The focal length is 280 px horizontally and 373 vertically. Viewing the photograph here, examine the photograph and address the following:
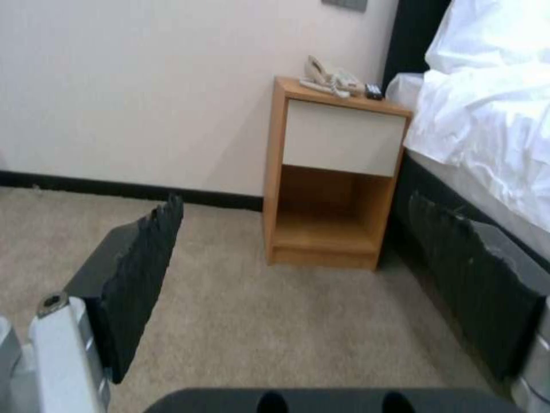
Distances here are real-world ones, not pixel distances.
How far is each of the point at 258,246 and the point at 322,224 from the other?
0.247m

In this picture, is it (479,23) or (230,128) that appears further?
(230,128)

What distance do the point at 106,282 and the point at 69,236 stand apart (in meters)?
1.066

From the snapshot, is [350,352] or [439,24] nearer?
[350,352]

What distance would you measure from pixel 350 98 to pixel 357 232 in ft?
1.296

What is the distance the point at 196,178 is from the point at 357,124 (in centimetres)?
66.6

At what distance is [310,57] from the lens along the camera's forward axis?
1008mm

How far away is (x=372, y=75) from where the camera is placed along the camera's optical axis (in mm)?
1106

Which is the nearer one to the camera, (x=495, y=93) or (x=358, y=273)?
(x=495, y=93)

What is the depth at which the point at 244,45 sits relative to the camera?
102.0 centimetres

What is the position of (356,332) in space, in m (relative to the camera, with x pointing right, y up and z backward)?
(0.231, -0.269, -0.796)

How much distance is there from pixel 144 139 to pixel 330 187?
76.1 centimetres

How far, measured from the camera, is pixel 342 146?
84.1 cm

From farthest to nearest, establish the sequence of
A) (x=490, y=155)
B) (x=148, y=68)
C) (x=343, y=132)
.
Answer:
1. (x=148, y=68)
2. (x=343, y=132)
3. (x=490, y=155)

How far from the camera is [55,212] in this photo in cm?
101.1

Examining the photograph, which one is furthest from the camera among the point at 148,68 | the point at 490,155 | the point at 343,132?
the point at 148,68

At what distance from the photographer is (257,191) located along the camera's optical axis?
47.56 inches

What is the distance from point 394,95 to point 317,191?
0.396 m

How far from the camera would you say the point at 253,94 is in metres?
1.080

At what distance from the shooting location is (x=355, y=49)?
1066 millimetres

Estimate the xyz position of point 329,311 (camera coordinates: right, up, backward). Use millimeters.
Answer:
(165, -237, -841)

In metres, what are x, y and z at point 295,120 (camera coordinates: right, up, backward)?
(0.060, 0.183, -0.800)

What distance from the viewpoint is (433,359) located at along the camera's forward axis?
76.1 centimetres
